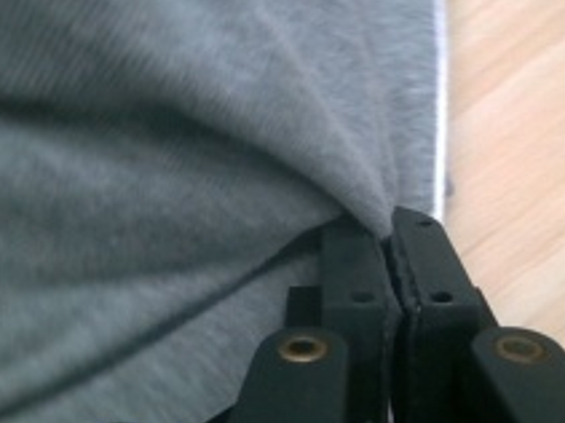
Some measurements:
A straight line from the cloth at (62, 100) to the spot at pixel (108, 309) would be 4 centimeters long.
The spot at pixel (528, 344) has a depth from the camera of 7 centimeters.
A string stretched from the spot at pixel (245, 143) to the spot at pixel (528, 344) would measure 6 centimeters.
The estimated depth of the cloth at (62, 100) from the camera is 11 centimeters.
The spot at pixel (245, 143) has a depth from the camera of 10 centimeters.
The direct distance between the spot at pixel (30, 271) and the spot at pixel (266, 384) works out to 5 centimeters.
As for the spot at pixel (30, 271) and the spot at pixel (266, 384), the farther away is the spot at pixel (30, 271).
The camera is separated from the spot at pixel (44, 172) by 10 centimeters.
